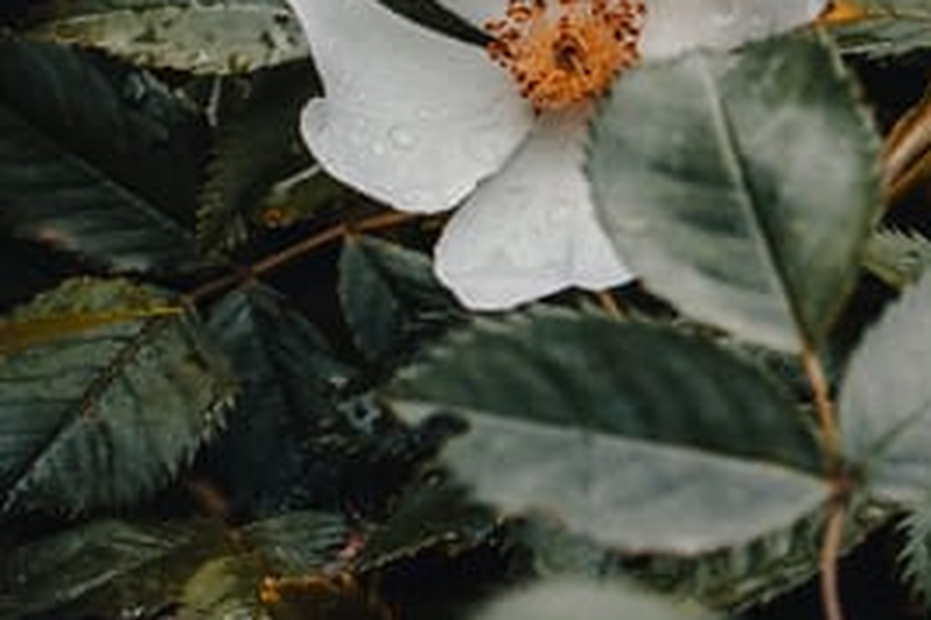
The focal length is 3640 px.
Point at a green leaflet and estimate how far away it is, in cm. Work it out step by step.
Location: (621, 429)
Opposite edges: (400, 376), (824, 481)
Apparent span = √((824 − 400)² + (481 − 376)²) = 437 px
Physical span ≈ 3.3 cm
Distance from the camera = focal length × physical span ÷ apparent span = 3640 × 3.3 ÷ 437 = 27.5 cm
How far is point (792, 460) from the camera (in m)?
0.279
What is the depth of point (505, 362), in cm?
28.1
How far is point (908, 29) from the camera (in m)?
0.351
